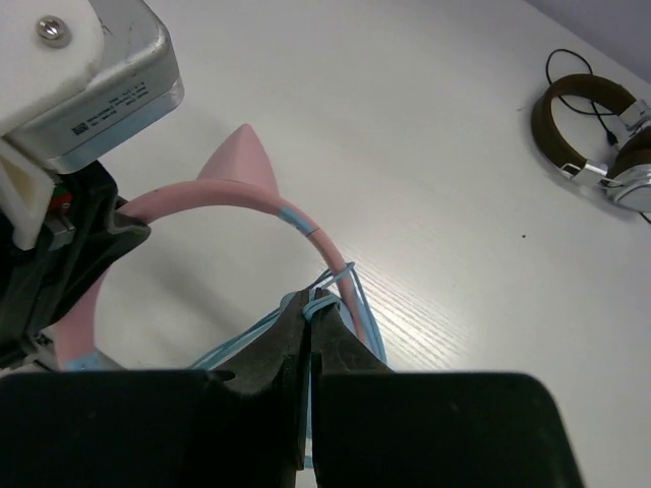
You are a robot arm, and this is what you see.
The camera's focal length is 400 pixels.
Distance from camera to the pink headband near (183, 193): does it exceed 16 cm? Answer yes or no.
yes
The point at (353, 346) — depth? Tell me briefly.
It's 9.1 cm away.
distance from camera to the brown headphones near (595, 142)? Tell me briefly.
51.8 cm from the camera.
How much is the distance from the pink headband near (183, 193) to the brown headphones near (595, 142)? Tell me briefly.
Looks like 53.3 cm.
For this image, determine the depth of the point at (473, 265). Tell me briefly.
The depth is 42.6 cm.
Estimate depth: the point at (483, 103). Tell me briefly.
About 50.2 cm.
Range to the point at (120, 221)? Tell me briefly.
I'd estimate 19.7 cm.
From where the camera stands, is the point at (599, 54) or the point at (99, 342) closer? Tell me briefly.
That's the point at (99, 342).
